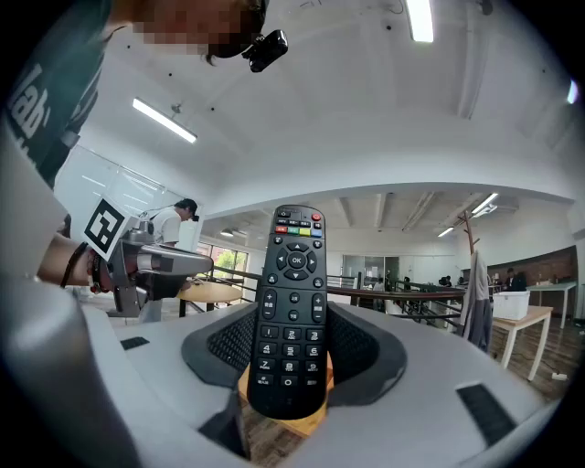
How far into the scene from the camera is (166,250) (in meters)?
0.148

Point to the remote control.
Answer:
[293,311]

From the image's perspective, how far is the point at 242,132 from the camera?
96.50 inches

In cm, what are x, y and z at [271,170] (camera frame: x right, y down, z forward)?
(-36.2, -114.2, 231.8)

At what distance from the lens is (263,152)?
2.603 metres

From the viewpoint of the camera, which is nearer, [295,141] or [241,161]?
[295,141]

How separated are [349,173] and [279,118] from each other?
178.3cm

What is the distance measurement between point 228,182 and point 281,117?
1828 mm

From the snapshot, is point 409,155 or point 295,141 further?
point 295,141

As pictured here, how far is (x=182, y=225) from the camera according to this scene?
265.0 centimetres

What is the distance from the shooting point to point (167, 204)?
2.376 m

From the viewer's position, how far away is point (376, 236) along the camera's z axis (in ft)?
19.125

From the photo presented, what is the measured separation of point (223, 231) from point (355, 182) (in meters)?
5.519

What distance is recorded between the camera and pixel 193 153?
2.548 m

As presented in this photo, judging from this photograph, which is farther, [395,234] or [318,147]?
[395,234]

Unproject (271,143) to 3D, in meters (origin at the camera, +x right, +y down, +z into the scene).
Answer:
(-0.426, -1.922, 2.573)

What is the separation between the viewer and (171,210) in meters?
1.083

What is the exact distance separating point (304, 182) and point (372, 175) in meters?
0.895
